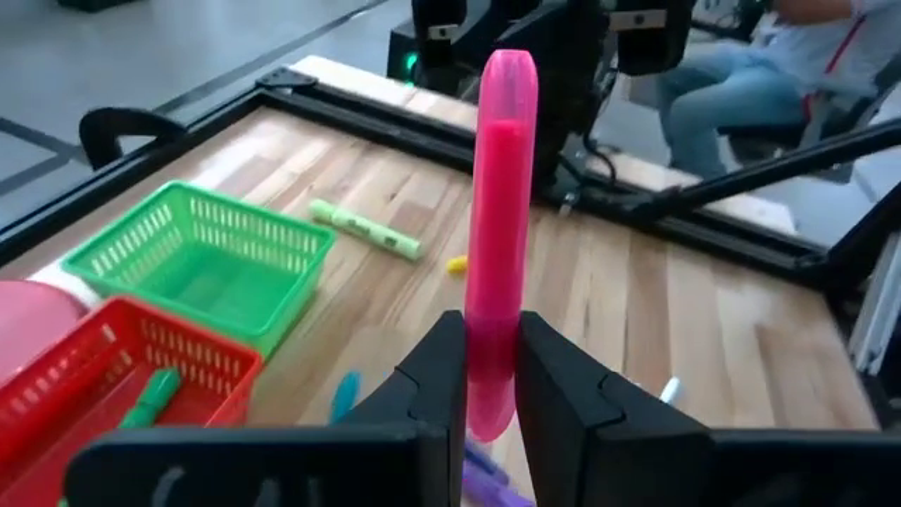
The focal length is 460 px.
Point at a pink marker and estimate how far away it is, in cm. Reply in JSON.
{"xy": [503, 211], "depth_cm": 8.8}
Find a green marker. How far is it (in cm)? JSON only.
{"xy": [148, 399], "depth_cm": 28.8}
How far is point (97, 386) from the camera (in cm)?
29.2
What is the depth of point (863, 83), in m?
1.64
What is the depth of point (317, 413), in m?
0.32
